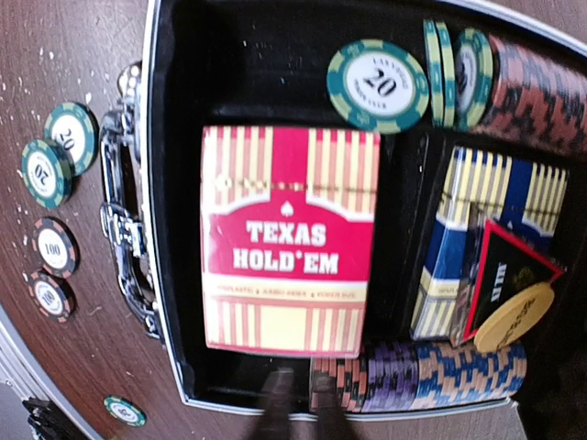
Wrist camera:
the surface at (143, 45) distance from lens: 12 cm.
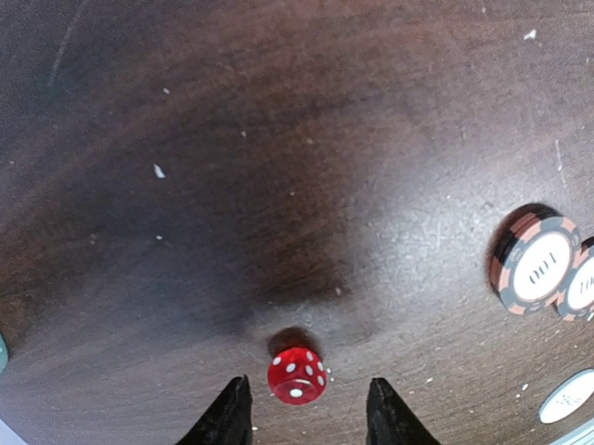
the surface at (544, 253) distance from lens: 9 cm.
